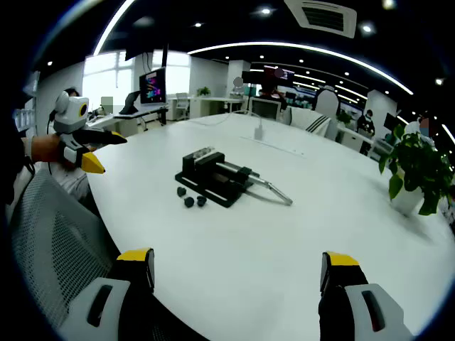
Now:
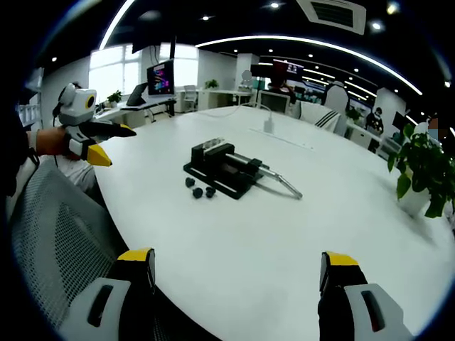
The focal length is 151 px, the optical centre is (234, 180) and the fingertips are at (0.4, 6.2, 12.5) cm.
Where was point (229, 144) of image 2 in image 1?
[219, 153]
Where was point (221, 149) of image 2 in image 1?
[211, 158]
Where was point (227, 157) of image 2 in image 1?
[218, 166]
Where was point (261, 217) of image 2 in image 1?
[252, 224]
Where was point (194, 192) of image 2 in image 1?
[185, 201]
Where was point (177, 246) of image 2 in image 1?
[171, 252]
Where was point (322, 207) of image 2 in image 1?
[313, 211]
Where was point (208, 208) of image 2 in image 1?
[200, 216]
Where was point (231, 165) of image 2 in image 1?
[221, 173]
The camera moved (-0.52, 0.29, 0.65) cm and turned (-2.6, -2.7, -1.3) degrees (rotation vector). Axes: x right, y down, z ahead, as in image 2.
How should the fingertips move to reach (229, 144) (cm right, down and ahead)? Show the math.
Same point in image 1: (219, 153)
Lens distortion: small
Without the rotation = (219, 153) rotated by (2.6, 2.7, 1.3) degrees = (227, 146)
Parallax in x = 227 - 229 = -2 px, too small to triangulate
Depth ≈ 34.0 cm
Right of the camera = (x - centre x) * depth / focal length = (229 - 234) * 34.0 / 151 = -1.1 cm
Down from the camera = (y - centre y) * depth / focal length = (144 - 180) * 34.0 / 151 = -8.1 cm
From the fingertips = (right, down, depth) - fingertips = (-1.1, -8.1, 34.0) - (0.4, 6.2, 12.5) = (-1.5, -14.3, 21.5) cm
Between the fingers? no
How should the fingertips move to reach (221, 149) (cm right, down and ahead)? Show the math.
Same point in image 1: (211, 158)
Lens distortion: small
Without the rotation = (211, 158) rotated by (2.6, 2.7, 1.3) degrees = (219, 151)
Parallax in x = 219 - 221 = -2 px, too small to triangulate
Depth ≈ 31.5 cm
Right of the camera = (x - centre x) * depth / focal length = (221 - 234) * 31.5 / 151 = -2.7 cm
Down from the camera = (y - centre y) * depth / focal length = (149 - 180) * 31.5 / 151 = -6.5 cm
From the fingertips = (right, down, depth) - fingertips = (-2.7, -6.5, 31.5) - (0.4, 6.2, 12.5) = (-3.1, -12.7, 19.0) cm
Between the fingers? no
